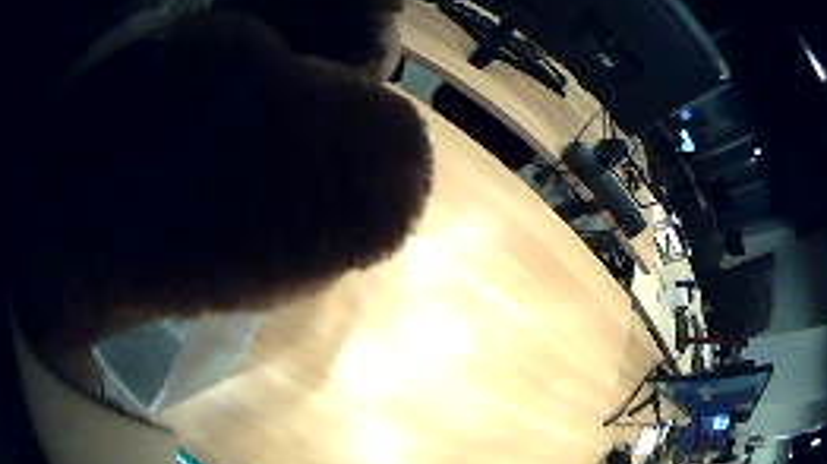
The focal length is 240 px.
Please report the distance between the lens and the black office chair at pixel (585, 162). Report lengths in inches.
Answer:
17.1 inches.
